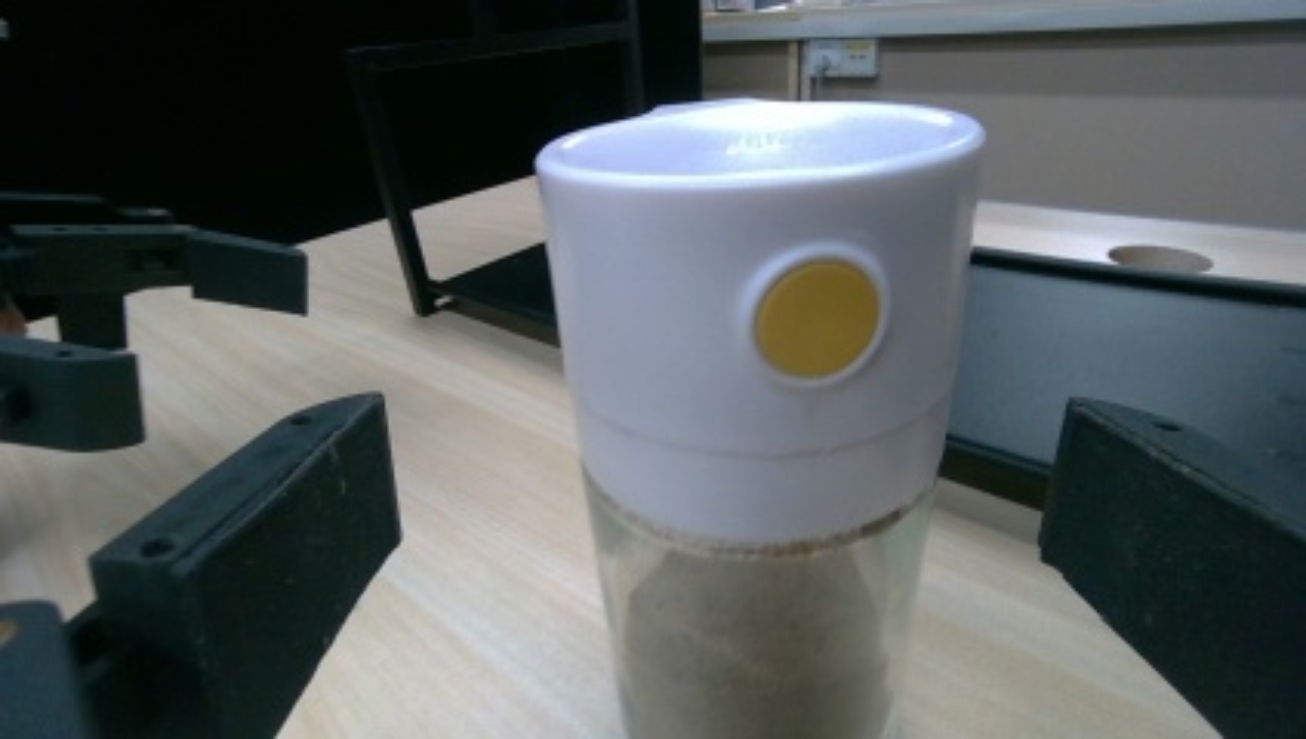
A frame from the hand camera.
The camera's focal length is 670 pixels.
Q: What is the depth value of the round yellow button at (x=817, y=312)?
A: 77 mm.
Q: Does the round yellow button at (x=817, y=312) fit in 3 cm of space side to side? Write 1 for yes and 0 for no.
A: 1
